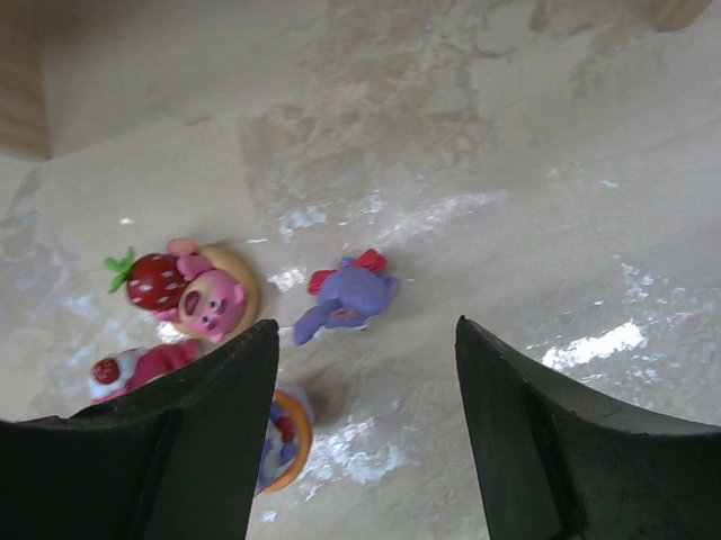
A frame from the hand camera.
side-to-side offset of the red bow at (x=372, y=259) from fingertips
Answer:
0.3cm right
